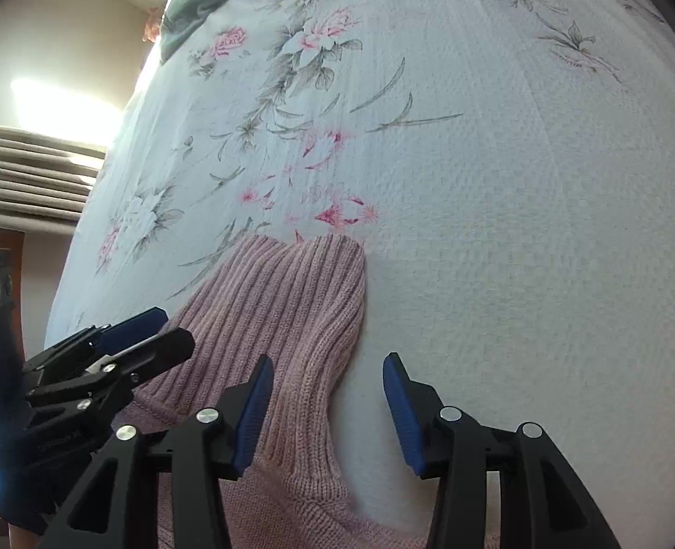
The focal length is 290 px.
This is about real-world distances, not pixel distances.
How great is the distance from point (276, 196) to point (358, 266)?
0.357 ft

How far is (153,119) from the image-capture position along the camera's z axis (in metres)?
0.386

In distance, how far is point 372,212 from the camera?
18.7 centimetres

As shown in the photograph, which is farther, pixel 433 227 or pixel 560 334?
pixel 433 227

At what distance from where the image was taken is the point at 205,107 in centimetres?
33.5

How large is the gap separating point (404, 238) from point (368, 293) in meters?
0.040

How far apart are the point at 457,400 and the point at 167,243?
0.914 feet

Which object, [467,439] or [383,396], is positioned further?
[383,396]

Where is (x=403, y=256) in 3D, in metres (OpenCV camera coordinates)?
(0.039, -0.011, 0.168)

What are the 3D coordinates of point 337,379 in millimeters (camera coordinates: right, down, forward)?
(0, 61, 159)

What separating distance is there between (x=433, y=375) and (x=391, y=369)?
1.73 inches

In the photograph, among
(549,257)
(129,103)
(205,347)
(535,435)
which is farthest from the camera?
(129,103)

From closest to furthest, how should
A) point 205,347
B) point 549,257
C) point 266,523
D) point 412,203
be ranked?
point 266,523 → point 549,257 → point 205,347 → point 412,203

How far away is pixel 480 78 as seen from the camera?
0.166 m

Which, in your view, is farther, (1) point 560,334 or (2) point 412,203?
(2) point 412,203

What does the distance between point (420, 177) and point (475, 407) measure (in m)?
0.144

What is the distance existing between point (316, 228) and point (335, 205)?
0.84 inches

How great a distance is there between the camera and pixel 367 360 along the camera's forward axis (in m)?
0.157

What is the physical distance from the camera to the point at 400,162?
187mm

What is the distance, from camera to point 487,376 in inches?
4.98

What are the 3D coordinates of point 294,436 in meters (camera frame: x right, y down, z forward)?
(-0.020, 0.074, 0.116)

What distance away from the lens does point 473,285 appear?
144mm

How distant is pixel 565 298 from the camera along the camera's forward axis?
0.116m
